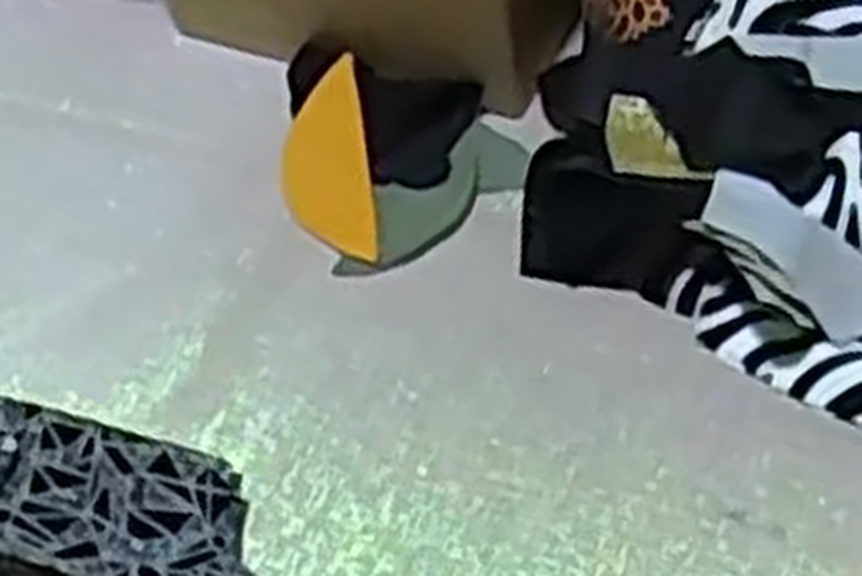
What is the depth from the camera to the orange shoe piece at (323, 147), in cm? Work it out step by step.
Edges: (340, 55), (372, 267)
Physical size across the line of sight ≈ 10.1 cm
Size in the image = sqrt((372 - 340)^2 + (267 - 55)^2) = 214 px
Focal length ≈ 1590 px
Depth = focal length * physical size / size in the image = 1590 * 10.1 / 214 = 75.0 cm
